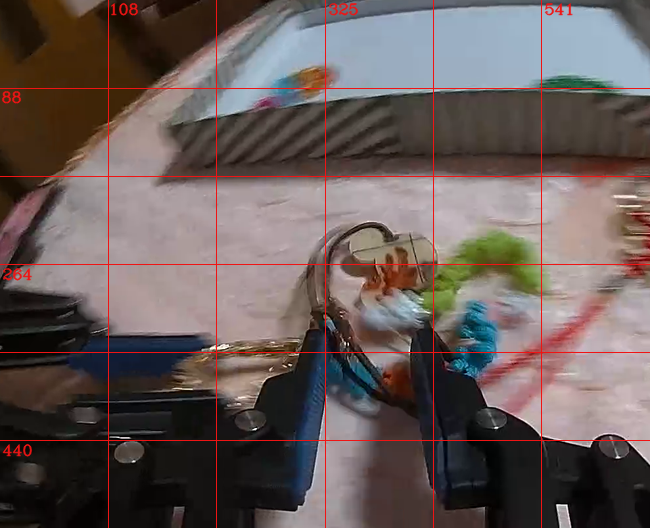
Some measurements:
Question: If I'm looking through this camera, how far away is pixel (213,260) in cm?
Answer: 19.4

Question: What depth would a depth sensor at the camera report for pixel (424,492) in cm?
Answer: 10.4

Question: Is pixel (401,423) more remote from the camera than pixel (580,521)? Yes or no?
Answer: yes

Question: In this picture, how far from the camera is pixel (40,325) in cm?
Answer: 13.2

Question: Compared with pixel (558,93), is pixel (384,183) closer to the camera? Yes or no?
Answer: no

